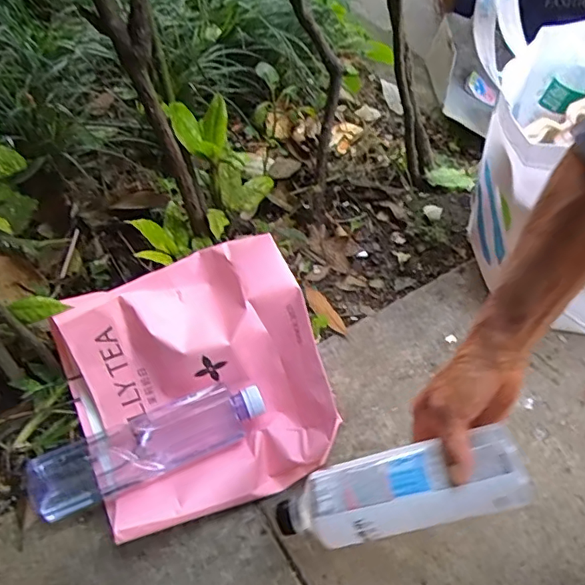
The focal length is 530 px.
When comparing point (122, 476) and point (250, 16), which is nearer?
point (122, 476)

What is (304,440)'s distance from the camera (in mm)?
548

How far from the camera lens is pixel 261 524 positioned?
21.17 inches

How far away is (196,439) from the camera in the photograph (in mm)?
558

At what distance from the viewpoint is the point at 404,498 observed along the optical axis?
430 mm

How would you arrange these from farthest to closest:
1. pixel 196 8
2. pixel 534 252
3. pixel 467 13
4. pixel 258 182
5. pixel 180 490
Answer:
1. pixel 467 13
2. pixel 196 8
3. pixel 258 182
4. pixel 180 490
5. pixel 534 252

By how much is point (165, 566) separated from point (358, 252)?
0.461 m

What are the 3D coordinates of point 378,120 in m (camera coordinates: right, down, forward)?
(0.153, -0.305, 0.938)

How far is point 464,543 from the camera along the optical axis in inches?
20.89

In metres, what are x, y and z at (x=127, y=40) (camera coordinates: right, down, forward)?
(-0.145, -0.221, 0.465)

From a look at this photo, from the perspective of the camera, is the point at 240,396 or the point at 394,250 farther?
the point at 394,250

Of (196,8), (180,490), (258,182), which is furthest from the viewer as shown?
(196,8)

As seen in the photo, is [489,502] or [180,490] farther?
[180,490]

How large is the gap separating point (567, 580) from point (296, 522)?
0.276m

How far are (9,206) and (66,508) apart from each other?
0.300m

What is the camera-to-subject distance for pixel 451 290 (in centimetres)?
72.7

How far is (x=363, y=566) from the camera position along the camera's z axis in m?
0.516

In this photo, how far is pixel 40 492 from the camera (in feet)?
1.691

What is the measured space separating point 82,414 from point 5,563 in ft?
0.496

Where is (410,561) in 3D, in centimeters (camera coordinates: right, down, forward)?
(11.5, 26.3, 51.9)

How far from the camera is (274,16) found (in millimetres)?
833

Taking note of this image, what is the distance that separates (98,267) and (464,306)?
0.488 meters

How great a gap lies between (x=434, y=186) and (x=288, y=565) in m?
0.589
